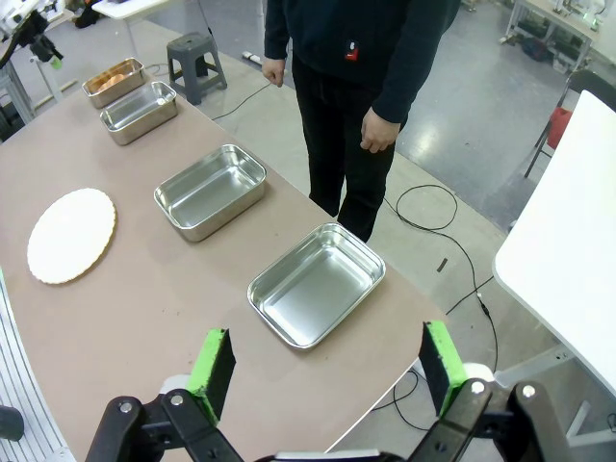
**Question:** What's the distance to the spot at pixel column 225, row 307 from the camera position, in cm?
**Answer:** About 51.8 centimeters.

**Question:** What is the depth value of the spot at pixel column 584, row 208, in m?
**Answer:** Its depth is about 0.646 meters.

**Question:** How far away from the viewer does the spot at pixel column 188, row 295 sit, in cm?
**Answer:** The camera is 52.8 centimeters from the spot at pixel column 188, row 295.

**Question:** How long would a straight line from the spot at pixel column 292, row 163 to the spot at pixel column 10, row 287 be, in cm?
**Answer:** Roughly 156.9 centimeters.

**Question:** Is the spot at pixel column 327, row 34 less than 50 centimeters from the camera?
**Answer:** No

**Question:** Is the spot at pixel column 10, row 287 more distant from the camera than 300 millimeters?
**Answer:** Yes

